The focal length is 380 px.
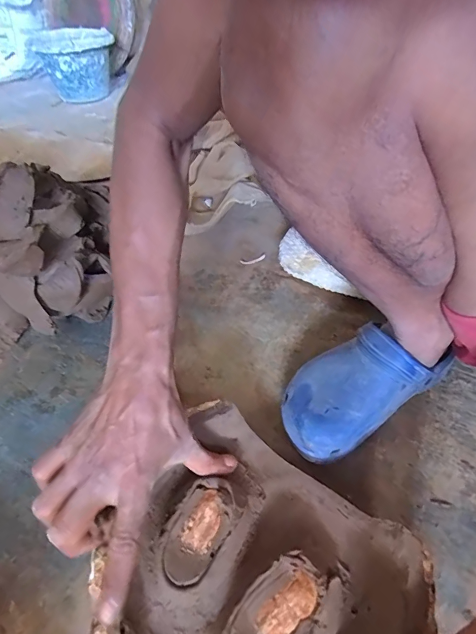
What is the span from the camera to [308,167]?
19.2 cm

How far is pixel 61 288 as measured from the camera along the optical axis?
487 mm

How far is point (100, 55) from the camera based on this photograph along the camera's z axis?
1.111m

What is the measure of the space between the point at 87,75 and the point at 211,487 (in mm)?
1229

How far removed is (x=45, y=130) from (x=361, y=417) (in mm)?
1099

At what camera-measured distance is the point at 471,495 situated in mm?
405

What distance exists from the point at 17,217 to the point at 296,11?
0.418 metres

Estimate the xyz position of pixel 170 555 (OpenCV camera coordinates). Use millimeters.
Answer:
(-56, 200, 318)

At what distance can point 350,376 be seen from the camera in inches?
16.96

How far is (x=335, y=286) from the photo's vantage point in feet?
1.958

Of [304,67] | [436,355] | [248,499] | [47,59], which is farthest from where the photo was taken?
[47,59]

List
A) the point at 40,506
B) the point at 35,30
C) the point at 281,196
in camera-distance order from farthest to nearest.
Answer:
the point at 35,30 → the point at 40,506 → the point at 281,196

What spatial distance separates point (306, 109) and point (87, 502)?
0.999ft

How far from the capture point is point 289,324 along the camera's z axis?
565 mm

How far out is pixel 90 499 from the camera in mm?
295

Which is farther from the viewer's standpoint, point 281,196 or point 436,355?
point 436,355

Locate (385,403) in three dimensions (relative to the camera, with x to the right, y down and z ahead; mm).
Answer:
(163, 96, 420)

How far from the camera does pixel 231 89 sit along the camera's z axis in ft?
0.599

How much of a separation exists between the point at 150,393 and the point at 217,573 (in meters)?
0.159

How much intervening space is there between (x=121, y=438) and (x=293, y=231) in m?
0.463

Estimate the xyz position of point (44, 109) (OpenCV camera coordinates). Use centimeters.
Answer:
(-57.9, -62.0, 113.4)

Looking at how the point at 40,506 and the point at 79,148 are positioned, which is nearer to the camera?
the point at 40,506
